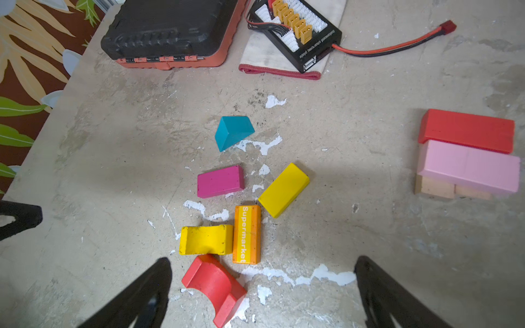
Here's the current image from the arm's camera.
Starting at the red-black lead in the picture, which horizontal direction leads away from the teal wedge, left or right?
Right
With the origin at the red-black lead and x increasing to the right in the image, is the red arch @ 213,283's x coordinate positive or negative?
Negative
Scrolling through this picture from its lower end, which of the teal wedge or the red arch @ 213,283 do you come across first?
The red arch
